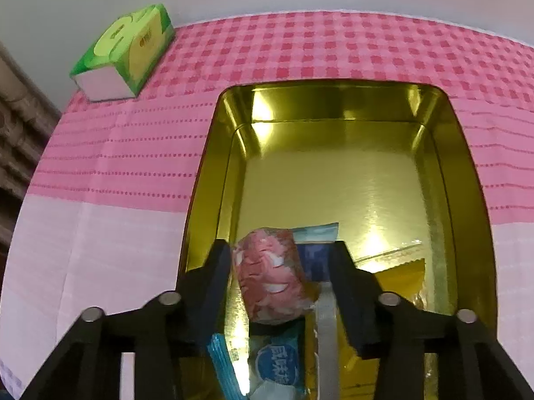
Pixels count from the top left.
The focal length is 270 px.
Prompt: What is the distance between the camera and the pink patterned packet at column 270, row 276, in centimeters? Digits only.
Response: 12.5

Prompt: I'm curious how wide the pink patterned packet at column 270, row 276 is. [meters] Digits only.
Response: 0.033

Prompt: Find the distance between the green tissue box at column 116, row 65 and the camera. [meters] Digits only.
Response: 0.241

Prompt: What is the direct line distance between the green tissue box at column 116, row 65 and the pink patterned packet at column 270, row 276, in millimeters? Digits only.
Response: 269

